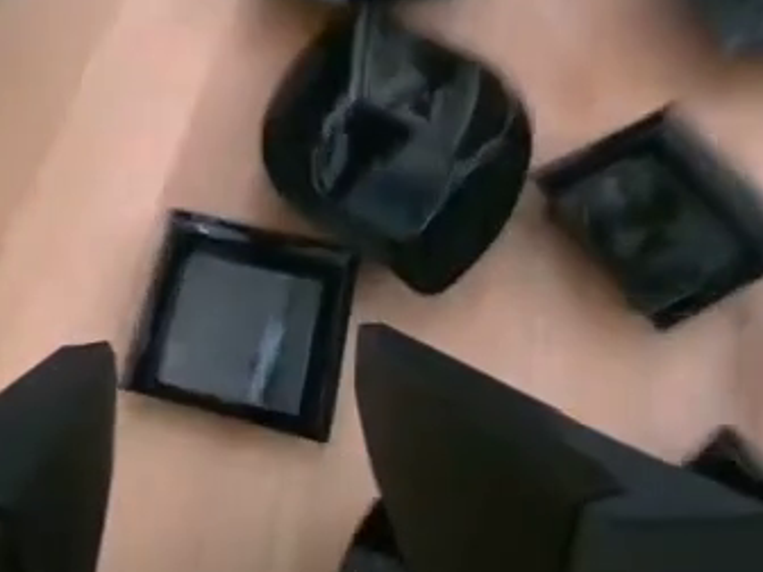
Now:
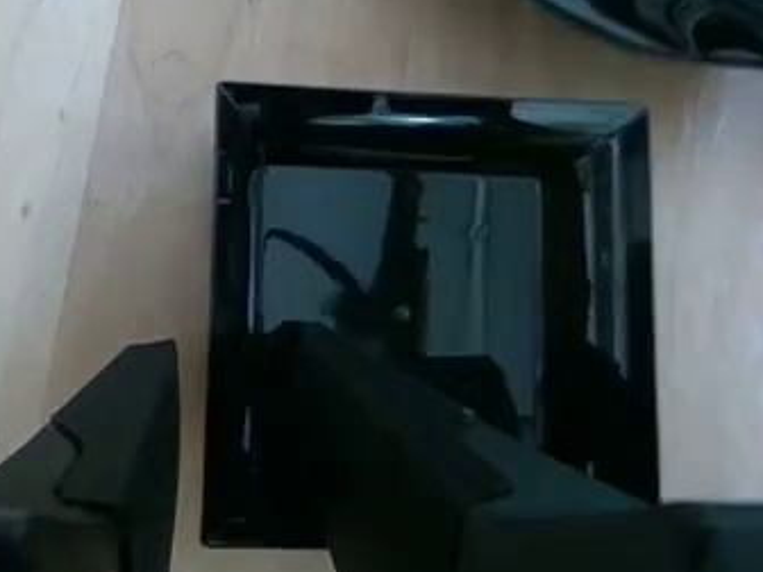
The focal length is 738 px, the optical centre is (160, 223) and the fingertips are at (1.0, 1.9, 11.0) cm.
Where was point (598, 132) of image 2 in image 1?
[339, 260]
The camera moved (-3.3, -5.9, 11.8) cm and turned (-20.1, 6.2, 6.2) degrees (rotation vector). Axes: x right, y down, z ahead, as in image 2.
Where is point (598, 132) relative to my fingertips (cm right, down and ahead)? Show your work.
Same point in image 1: (339, 260)
Lens distortion: small
Corrected for the turn = (339, 260) rotated by (20.1, -6.2, -6.2) degrees = (251, -20)
Parallax in x = 251 - 598 = -347 px
Pixels from centre = 251 - 160 = 91 px
Depth = (focal length * move right - pixels from centre * move ahead) / parallax = (738 * (-3.3) - 91 * 11.8) / (-347) = (-2435.4 - 1073.8) / (-347) = -3509.2 / (-347) = 10.1 cm
Right of the camera = (x - centre x) * depth / focal length = (598 - 160) * 10.1 / 738 = 6.0 cm
Down from the camera = (y - centre y) * depth / focal length = (132 - 223) * 10.1 / 738 = -1.2 cm
Offset = (right, down, depth) - fingertips = (6.0, -1.2, 10.1) - (1.0, 1.9, 11.0) = (5.0, -3.1, -0.9) cm
Between the fingers? no
